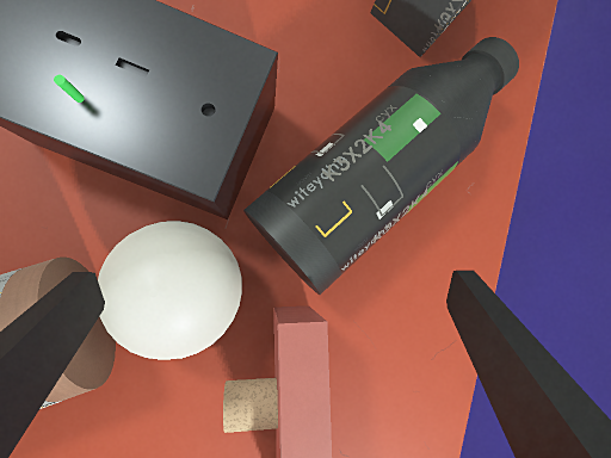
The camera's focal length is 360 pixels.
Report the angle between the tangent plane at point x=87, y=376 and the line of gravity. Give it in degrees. 0
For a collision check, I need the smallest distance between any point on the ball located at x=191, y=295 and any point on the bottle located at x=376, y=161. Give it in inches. 0.7
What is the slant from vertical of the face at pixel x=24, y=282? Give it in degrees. 44
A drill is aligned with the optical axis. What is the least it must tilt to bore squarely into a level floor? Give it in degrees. 9
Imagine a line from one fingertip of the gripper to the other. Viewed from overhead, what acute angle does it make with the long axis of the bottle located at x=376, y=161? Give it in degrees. 42
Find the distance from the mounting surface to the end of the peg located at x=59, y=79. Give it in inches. 0.6
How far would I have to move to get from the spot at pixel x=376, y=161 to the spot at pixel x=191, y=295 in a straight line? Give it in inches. 4.0
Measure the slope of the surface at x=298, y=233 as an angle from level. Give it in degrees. 3
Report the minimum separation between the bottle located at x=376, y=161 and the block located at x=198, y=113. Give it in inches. 0.4
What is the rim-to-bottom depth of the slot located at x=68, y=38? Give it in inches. 0.2
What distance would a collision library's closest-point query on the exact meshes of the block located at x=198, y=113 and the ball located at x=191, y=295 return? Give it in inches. 0.4
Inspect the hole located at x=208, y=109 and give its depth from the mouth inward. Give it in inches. 0.2
